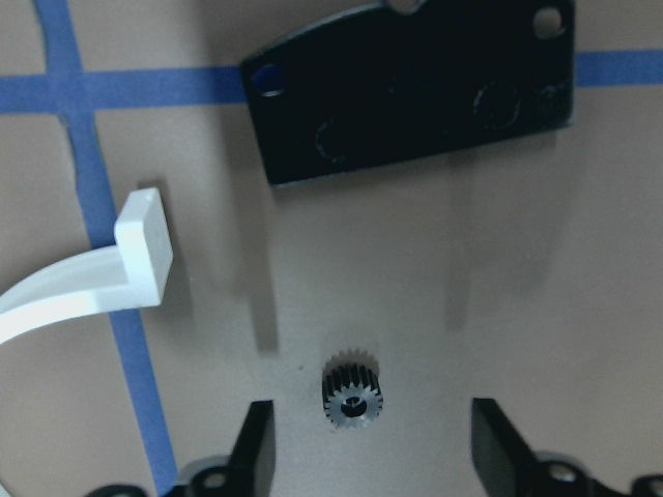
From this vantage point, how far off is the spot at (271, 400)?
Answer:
18.1 cm
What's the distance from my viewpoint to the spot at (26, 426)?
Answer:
17.4 cm
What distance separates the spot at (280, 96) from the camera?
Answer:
12.7 cm
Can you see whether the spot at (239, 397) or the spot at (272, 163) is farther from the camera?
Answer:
the spot at (239, 397)
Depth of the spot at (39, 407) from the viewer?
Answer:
17.1 cm
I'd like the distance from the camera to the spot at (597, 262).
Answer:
17.0 cm
